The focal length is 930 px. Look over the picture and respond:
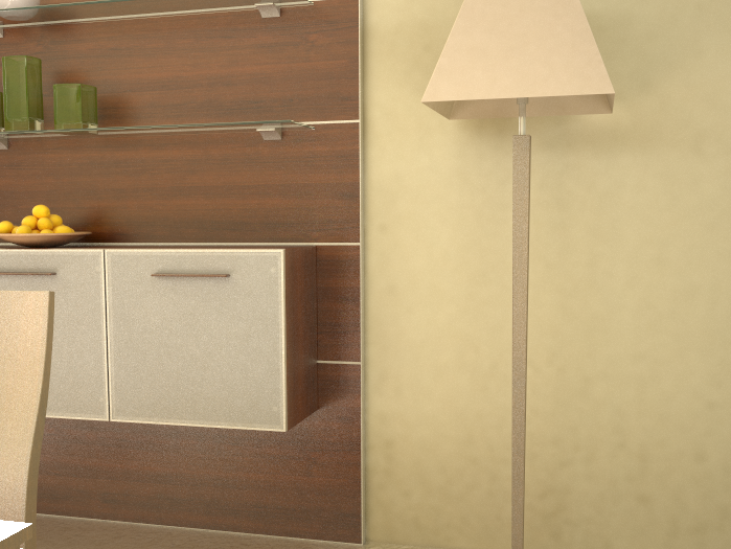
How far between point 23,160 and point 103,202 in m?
0.36

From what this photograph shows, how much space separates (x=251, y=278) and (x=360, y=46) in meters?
0.86

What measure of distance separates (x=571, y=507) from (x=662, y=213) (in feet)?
3.24

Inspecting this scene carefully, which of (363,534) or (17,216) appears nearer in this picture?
(363,534)

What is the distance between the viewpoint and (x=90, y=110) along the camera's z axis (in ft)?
10.4

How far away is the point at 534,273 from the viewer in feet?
9.94

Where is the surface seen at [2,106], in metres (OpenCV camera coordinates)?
(-1.30, -0.61, 3.30)

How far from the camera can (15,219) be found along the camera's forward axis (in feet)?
11.3

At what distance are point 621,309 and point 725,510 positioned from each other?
2.31 ft

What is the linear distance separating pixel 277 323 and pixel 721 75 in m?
1.53

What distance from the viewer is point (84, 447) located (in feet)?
11.2

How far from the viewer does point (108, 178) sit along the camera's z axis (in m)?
3.33

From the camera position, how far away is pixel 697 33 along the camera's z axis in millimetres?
2872

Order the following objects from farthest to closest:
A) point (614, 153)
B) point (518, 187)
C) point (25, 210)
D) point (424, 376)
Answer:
point (25, 210) → point (424, 376) → point (614, 153) → point (518, 187)

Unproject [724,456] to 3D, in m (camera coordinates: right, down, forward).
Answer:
(1.11, 0.57, 2.93)

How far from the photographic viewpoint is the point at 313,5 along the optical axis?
122 inches

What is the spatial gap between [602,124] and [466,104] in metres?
0.43

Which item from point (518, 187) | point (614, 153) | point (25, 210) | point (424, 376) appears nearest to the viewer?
point (518, 187)

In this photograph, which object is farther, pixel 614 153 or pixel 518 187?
pixel 614 153

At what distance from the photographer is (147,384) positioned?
296cm

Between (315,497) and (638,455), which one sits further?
(315,497)

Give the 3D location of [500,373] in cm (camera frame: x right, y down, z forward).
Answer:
(44, 33, 308)

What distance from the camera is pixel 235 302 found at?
2.87 meters
